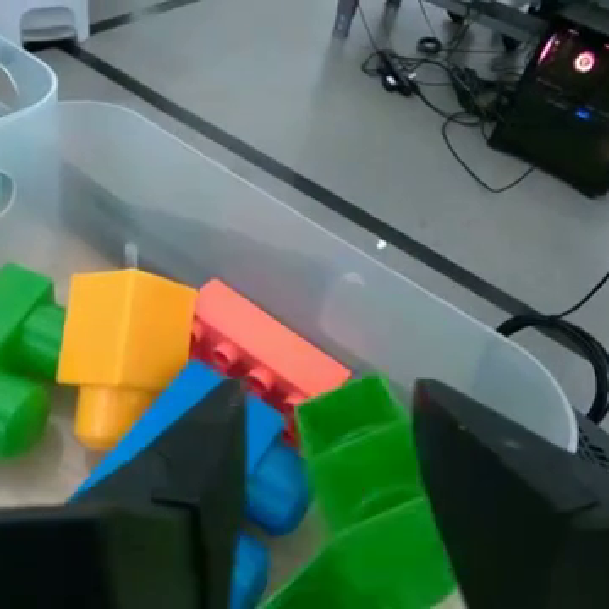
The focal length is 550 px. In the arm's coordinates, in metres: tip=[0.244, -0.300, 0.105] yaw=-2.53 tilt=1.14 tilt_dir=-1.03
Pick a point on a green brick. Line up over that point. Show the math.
Green brick: at (374, 489)
Going straight down, the gripper lands at: (268, 566)
Offset right in the picture ≈ 0.018 m
Offset up in the picture ≈ -0.002 m
Picture right, in the arm's axes = (cos(yaw), sin(yaw)) = (cos(-2.53), sin(-2.53)) = (-0.819, -0.574)
Picture up, in the arm's axes = (-sin(yaw), cos(yaw)) = (0.574, -0.819)
Move = offset right * picture right + offset up * picture up = 0.018 * (-0.819, -0.574) + (-0.002) * (0.574, -0.819) = (-0.016, -0.009) m
Target = tip + move = (0.244, -0.300) + (-0.016, -0.009) = (0.228, -0.309) m
Distance to move = sqrt((-0.016)^2 + (-0.009)^2) = 0.018 m
Lined up before moving (within 0.02 m)? 0.018 < 0.02, so yes
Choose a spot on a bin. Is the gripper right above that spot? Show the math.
Bin: at (268, 242)
Going straight down, the gripper lands at: (268, 566)
Offset right in the picture ≈ -0.011 m
Offset up in the picture ≈ 0.082 m
Picture right, in the arm's axes = (cos(yaw), sin(yaw)) = (cos(-2.53), sin(-2.53)) = (-0.819, -0.574)
Picture up, in the arm's axes = (-sin(yaw), cos(yaw)) = (0.574, -0.819)
Move = offset right * picture right + offset up * picture up = -0.011 * (-0.819, -0.574) + 0.082 * (0.574, -0.819) = (0.056, -0.061) m
Target = tip + move = (0.244, -0.300) + (0.056, -0.061) = (0.300, -0.361) m
Distance to move = sqrt(0.056^2 + (-0.061)^2) = 0.083 m
Lined up (within 0.02 m)? 0.083 >= 0.02, so no
